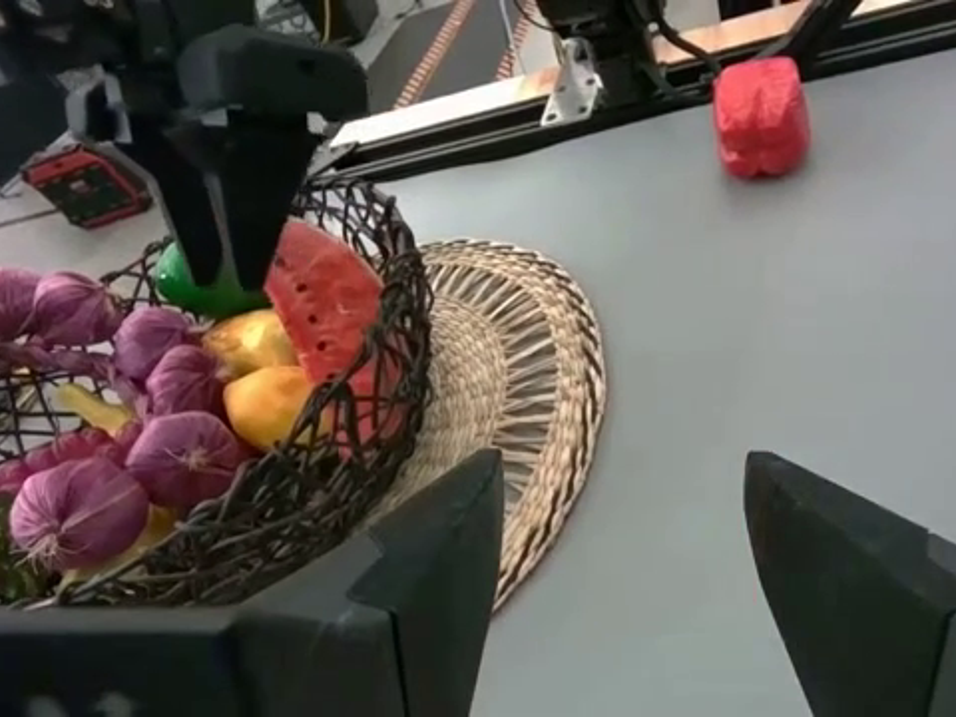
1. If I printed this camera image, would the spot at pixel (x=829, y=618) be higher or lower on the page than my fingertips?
lower
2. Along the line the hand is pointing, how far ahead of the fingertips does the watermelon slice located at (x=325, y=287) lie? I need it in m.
about 0.243 m
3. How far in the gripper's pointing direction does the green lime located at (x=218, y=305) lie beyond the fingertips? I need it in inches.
about 12.5 in
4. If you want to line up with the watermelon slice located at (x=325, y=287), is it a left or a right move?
left
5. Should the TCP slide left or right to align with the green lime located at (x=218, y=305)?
left
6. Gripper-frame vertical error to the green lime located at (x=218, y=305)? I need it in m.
0.054 m down
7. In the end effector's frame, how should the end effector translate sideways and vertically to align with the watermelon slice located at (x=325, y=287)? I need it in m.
0.141 m to the left; 0.024 m down
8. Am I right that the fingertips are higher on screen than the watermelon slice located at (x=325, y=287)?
no
